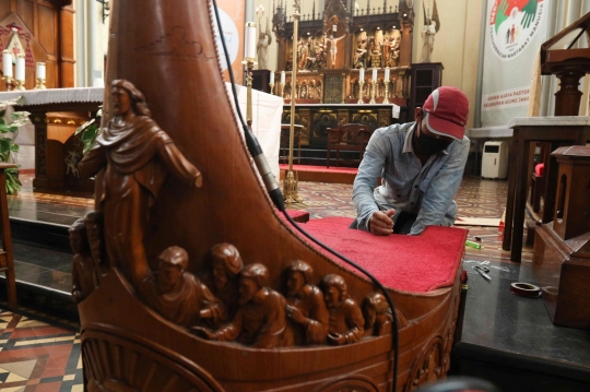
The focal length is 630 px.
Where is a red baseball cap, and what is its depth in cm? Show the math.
Location: (447, 111)
Endpoints: (443, 86), (452, 138)
Apparent size = √((452 − 443)² + (138 − 86)²) = 53 px
Actual size ≈ 20.7 cm
Distance from the camera = focal length × actual size ÷ apparent size = 630 × 20.7 ÷ 53 = 246.1 cm
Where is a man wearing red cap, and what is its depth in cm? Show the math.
Location: (414, 168)
Endpoints: (375, 234), (461, 92)
Apparent size = √((461 − 375)² + (234 − 92)²) = 166 px
Actual size ≈ 72.9 cm
Distance from the camera = focal length × actual size ÷ apparent size = 630 × 72.9 ÷ 166 = 276.7 cm
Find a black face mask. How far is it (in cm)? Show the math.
Location: (431, 142)
Endpoints: (417, 125), (441, 150)
Apparent size = √((441 − 417)² + (150 − 125)²) = 35 px
Actual size ≈ 15.0 cm
Distance from the camera = focal length × actual size ÷ apparent size = 630 × 15.0 ÷ 35 = 270.0 cm
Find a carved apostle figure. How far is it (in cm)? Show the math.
Location: (131, 176)
Endpoints: (129, 278), (133, 86)
Apparent size = √((133 − 129)² + (278 − 86)²) = 192 px
Actual size ≈ 44.3 cm
Distance from the camera = focal length × actual size ÷ apparent size = 630 × 44.3 ÷ 192 = 145.4 cm
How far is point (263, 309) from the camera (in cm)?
148.3
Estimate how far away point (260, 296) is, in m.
1.476
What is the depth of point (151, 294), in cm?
146.2
